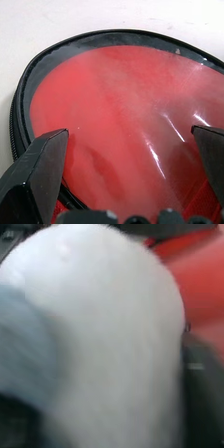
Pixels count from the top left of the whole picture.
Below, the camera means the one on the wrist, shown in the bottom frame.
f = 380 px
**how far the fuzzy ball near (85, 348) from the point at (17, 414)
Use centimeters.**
1.6 centimeters

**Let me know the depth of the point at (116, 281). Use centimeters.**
7.1 centimeters

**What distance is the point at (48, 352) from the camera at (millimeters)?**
64 millimeters

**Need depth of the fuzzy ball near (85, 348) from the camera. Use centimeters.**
6.5 centimeters

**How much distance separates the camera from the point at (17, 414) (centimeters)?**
6.5 centimeters

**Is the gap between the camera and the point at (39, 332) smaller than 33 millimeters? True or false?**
false

